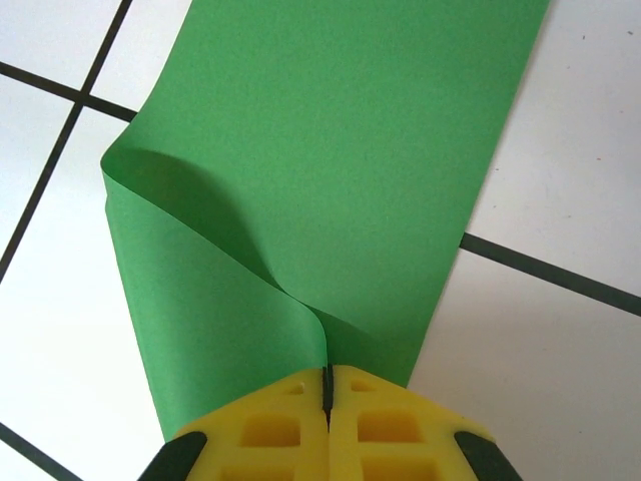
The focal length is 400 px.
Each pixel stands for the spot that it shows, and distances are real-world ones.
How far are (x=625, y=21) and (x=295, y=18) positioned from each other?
0.271ft

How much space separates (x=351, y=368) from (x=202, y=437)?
36 mm

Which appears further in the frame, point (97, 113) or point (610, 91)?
point (97, 113)

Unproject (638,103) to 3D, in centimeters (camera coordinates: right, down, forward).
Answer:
(7.3, -3.2, 9.0)

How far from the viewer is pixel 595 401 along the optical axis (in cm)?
8.4

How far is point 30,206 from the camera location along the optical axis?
4.89 inches

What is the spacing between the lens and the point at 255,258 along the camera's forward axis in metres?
0.104

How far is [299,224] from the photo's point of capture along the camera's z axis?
10.4 centimetres

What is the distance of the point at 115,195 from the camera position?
0.361ft

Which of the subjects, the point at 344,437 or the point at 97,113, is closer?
the point at 344,437

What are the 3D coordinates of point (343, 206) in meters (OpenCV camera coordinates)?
(0.006, -0.010, 0.102)

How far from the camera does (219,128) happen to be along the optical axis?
0.113m

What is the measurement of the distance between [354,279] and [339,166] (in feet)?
0.097

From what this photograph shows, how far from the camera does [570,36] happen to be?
3.76 inches

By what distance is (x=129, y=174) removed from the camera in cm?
11.7

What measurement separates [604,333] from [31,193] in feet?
0.534

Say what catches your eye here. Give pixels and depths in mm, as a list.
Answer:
- tabletop [561,331]: 87 mm

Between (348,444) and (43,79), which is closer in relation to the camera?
(348,444)
